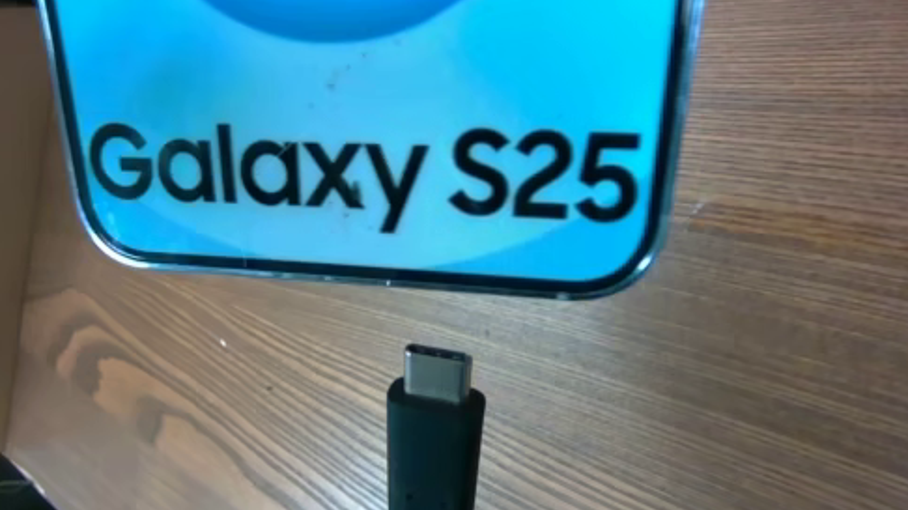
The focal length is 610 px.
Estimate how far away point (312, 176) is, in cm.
6.6
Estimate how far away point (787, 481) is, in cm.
25.0
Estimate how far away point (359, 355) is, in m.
0.392
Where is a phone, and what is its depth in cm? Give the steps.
Pixel: (421, 141)
Edge pixels: (66, 146), (677, 146)
Span in the image = 677 - 66 = 611 px
Physical span: about 6.7 cm
Depth = focal length * physical span / span in the image = 610 * 6.7 / 611 = 6.7 cm
